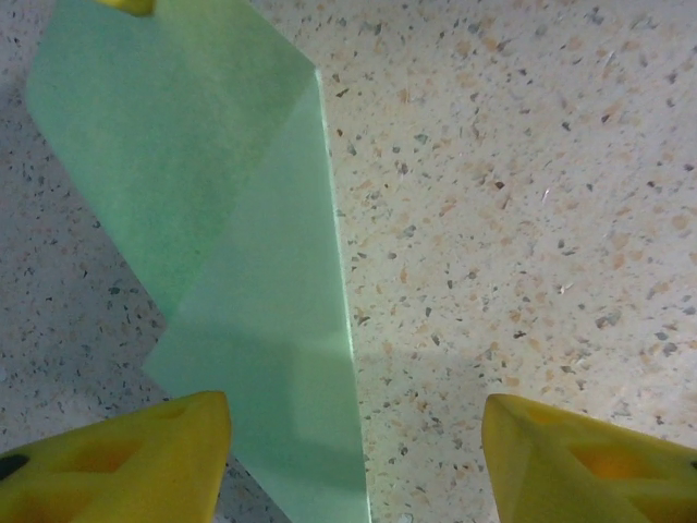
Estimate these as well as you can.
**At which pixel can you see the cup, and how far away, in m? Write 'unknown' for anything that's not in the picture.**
unknown

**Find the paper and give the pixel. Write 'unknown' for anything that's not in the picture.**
(219, 218)

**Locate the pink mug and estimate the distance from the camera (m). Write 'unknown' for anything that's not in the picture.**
unknown

